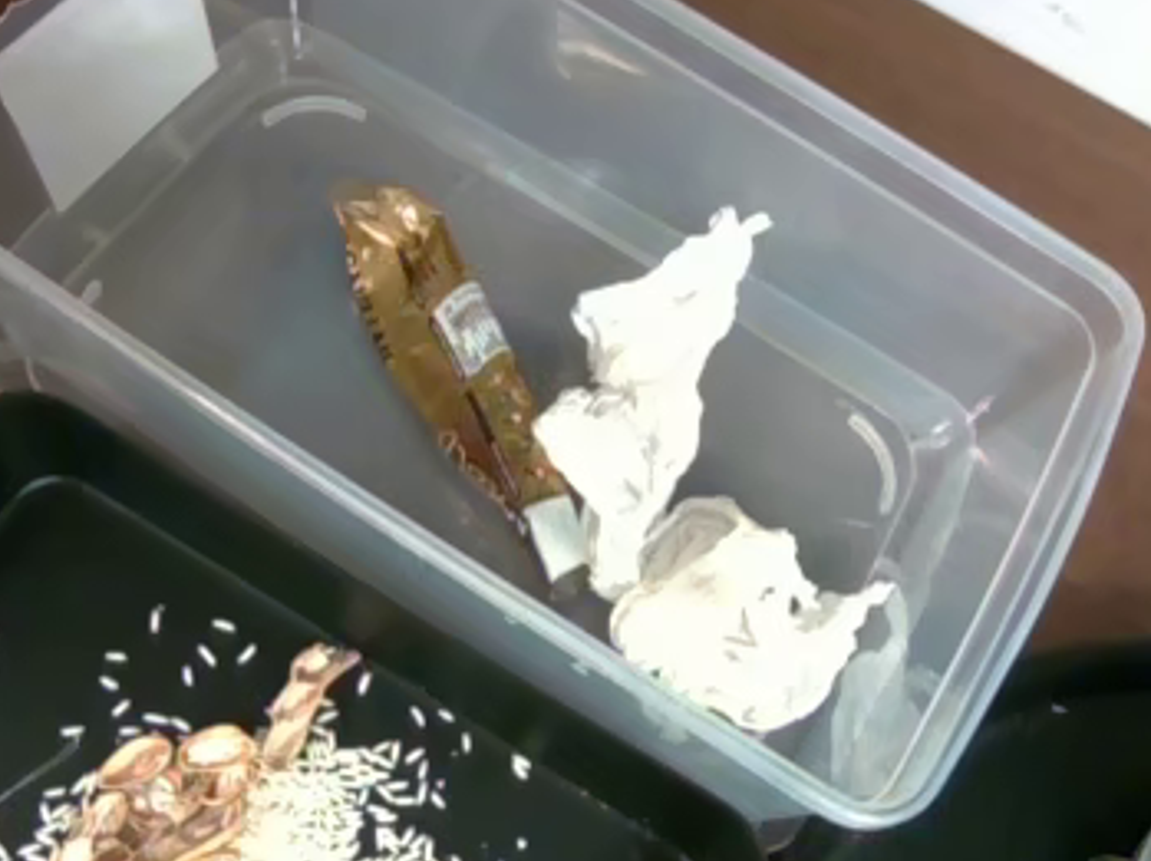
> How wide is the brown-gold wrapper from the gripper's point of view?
I'd say 3.8cm.
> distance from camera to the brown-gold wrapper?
Its depth is about 35.9cm.
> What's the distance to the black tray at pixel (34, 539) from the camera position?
Approximately 33.5cm.
